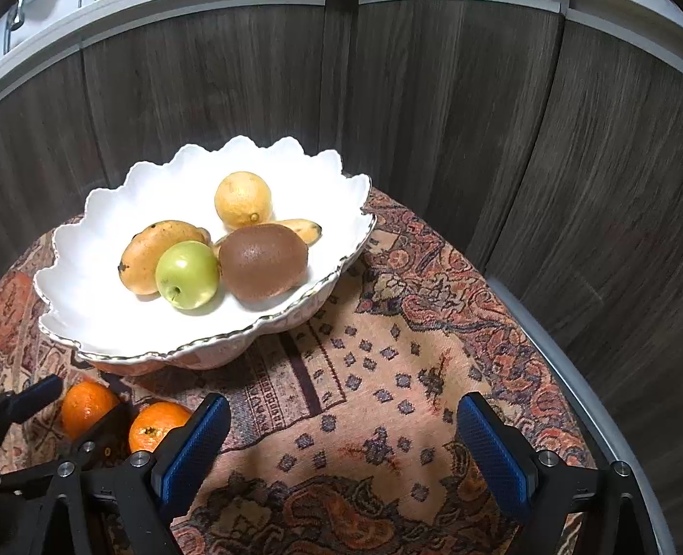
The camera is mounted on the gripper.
Is pixel 438,547 further back in the scene than pixel 490,300?
No
Along the viewing direction, how far away is the white scalloped bowl at 95,311? Report lengths in centimetres.
18.1
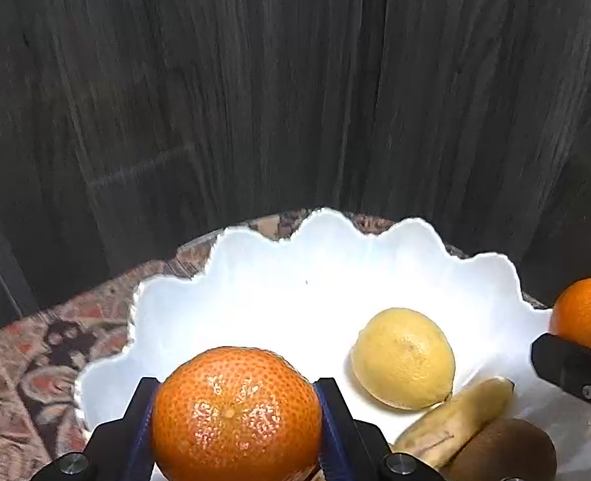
Is the white scalloped bowl at 242,272 further back in the scene than the banana at 452,424?
Yes
Along the viewing direction, how far away is the lemon at 403,358? Report lengths in centimetres.
19.8
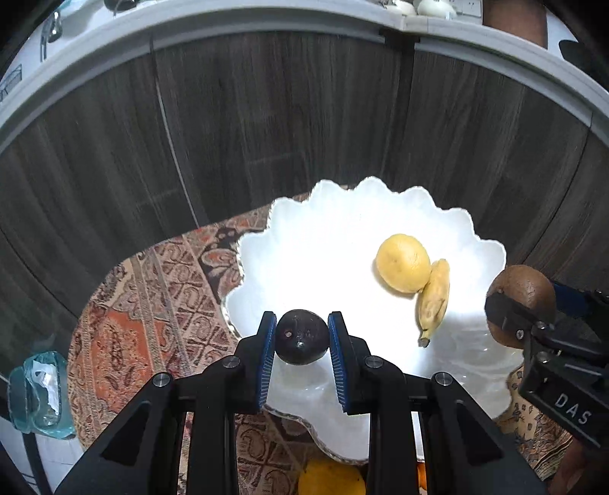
Is pixel 259,106 further back in the scene than the patterned cloth at 152,305?
Yes
Along the viewing direction, how far away is pixel 216,240? Report lengths in centimetres.
29.1
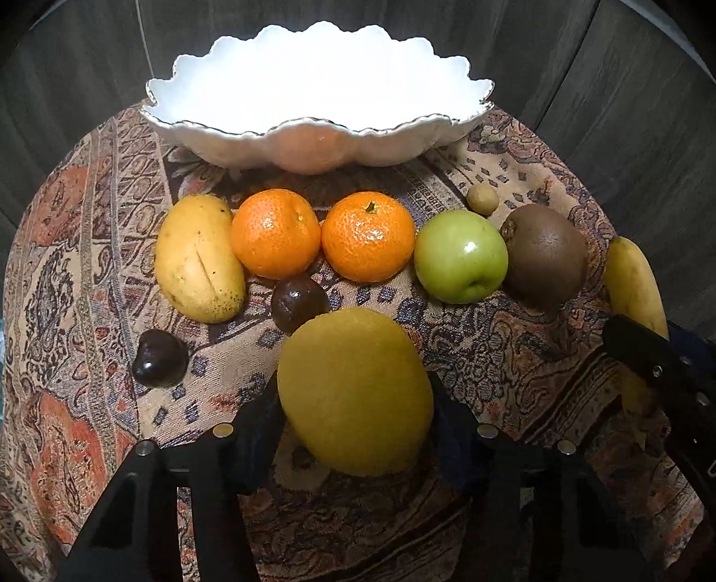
Is pixel 404,453 further back in the scene than the big white wavy bowl at 319,128?
No
Along the viewing direction, how far away is the round yellow fruit at 356,393? Report lengths in centimetres.
7.5
